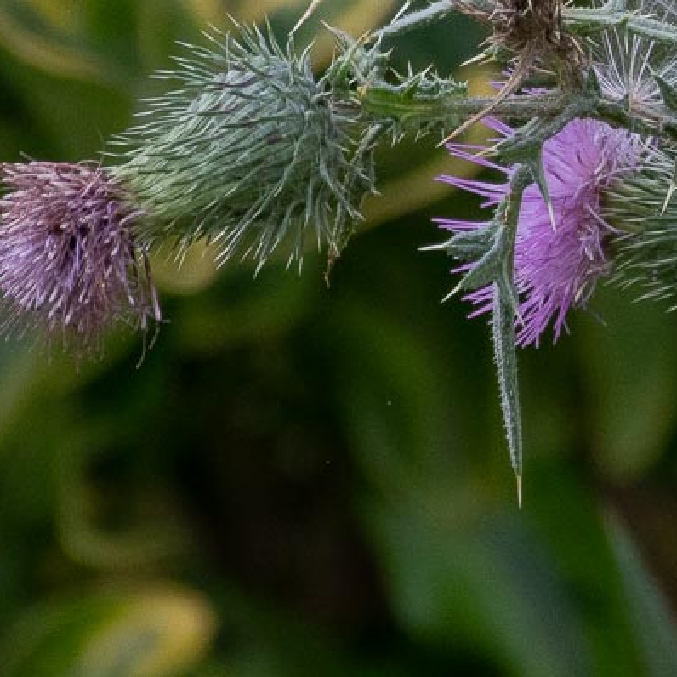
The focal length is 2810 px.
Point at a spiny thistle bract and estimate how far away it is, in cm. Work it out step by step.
Position in the image: (250, 150)
Opposite edges: (111, 165), (383, 133)
Apparent size = √((383 - 111)² + (165 - 133)²) = 274 px
True size ≈ 3.4 cm
Distance = focal length × true size / apparent size = 2810 × 3.4 / 274 = 34.9 cm
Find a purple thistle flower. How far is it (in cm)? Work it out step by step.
Position in the image: (551, 221)
Opposite edges: (517, 346), (582, 119)
Apparent size = √((582 - 517)² + (346 - 119)²) = 236 px
True size ≈ 3.1 cm
Distance = focal length × true size / apparent size = 2810 × 3.1 / 236 = 36.9 cm
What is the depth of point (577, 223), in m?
0.372
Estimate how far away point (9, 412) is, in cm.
62.5
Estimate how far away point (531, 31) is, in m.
0.329
